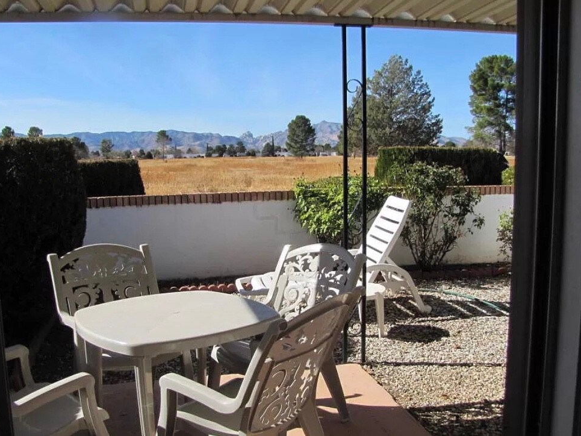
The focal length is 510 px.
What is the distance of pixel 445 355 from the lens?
3618 millimetres

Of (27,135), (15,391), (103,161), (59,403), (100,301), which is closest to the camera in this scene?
(59,403)

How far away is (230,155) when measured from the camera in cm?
1270

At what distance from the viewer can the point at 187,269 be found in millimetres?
5722

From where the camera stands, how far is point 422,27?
10.1 ft

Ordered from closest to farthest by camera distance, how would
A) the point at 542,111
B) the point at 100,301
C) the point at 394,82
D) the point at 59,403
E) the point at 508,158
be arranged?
the point at 542,111 < the point at 59,403 < the point at 100,301 < the point at 508,158 < the point at 394,82

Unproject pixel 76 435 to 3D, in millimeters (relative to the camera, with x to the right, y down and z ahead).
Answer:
(-897, 908, 2102)

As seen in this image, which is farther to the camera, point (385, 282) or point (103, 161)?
point (103, 161)

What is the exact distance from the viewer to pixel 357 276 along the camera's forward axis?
2459 mm

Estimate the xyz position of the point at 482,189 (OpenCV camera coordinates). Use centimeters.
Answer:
(240, -35, 640)

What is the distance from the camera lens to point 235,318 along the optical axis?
2.14 meters

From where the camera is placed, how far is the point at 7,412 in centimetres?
95

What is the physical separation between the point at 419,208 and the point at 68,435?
4669 millimetres

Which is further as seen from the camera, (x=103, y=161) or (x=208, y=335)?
(x=103, y=161)

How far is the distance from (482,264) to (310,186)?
7.68 feet

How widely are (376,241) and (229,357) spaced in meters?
2.67

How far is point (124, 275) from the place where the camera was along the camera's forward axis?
281cm

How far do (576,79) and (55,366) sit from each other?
359cm

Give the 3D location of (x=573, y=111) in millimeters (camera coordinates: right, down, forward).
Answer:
(635, -240, 1152)

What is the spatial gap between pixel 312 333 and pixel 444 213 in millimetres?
4573

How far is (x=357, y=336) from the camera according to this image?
404cm

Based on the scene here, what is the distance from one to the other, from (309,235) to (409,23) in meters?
3.28

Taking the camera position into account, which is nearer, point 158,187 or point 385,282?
point 385,282
